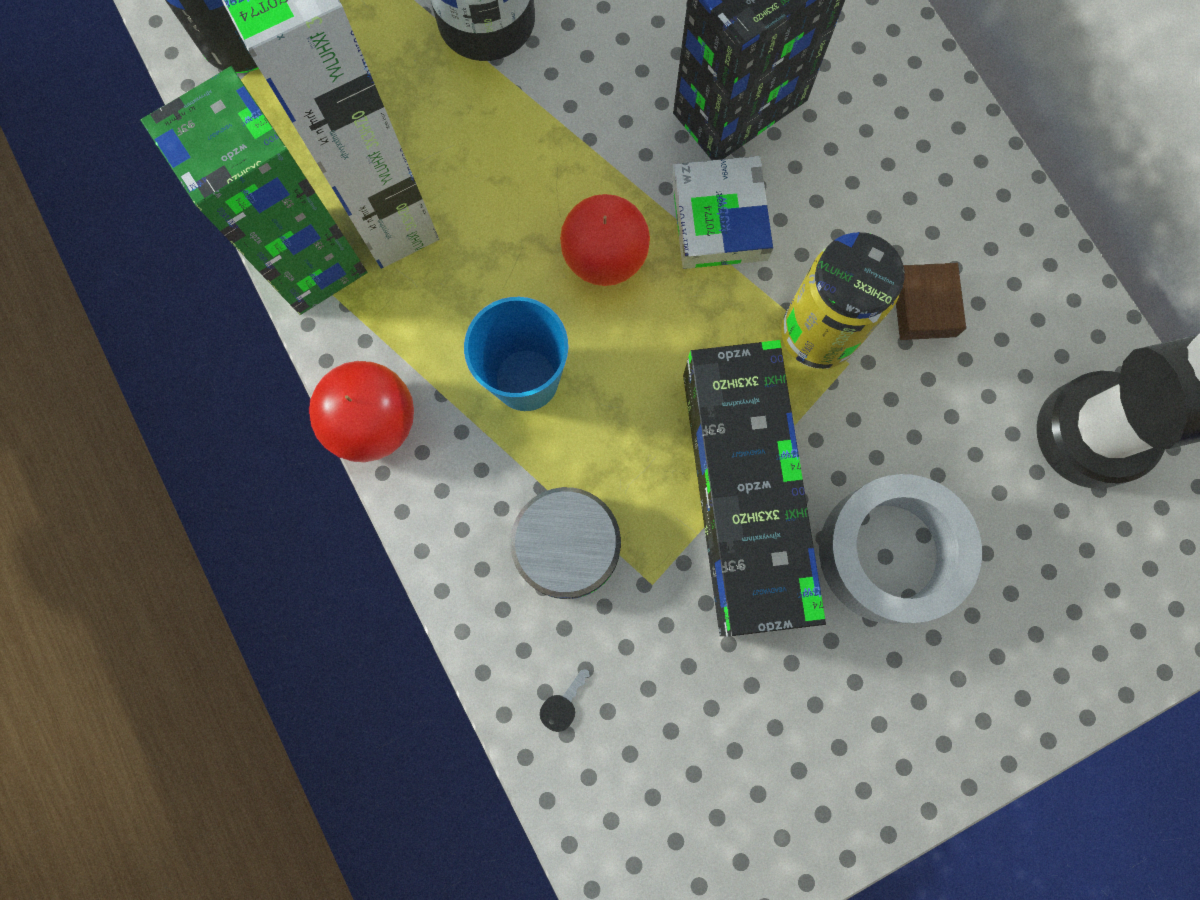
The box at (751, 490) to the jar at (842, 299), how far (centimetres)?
15.0 cm.
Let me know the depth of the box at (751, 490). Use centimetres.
70.2 cm.
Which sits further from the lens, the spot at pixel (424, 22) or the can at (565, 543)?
The spot at pixel (424, 22).
